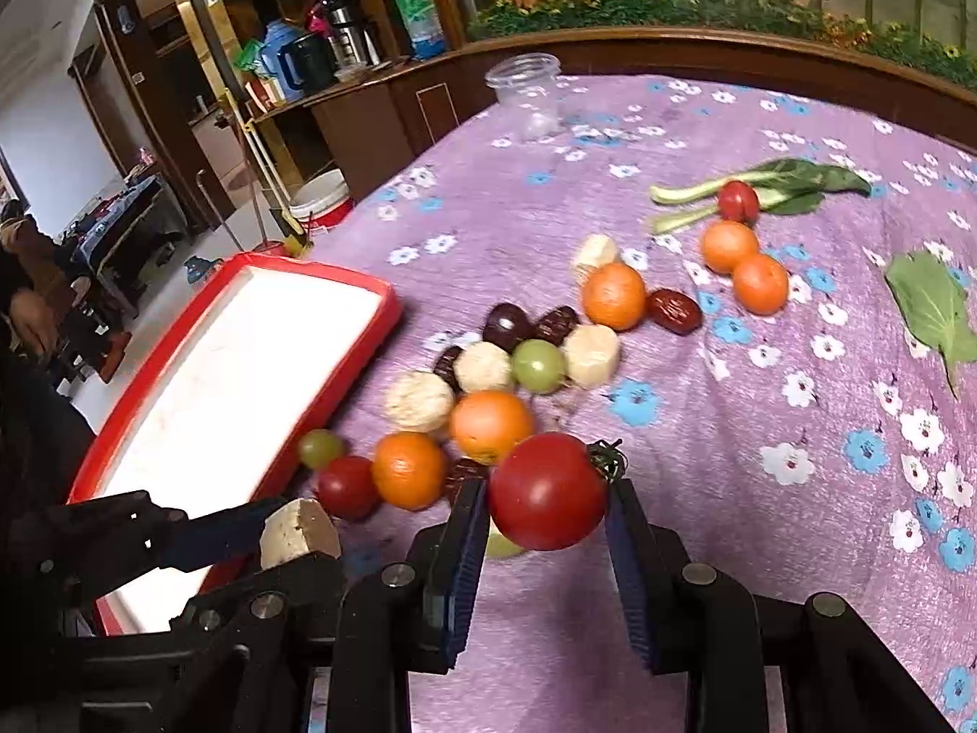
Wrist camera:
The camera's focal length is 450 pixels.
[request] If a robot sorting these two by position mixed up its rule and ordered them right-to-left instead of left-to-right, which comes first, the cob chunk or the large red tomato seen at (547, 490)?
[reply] the large red tomato
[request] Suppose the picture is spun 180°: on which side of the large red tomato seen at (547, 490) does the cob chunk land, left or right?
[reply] right
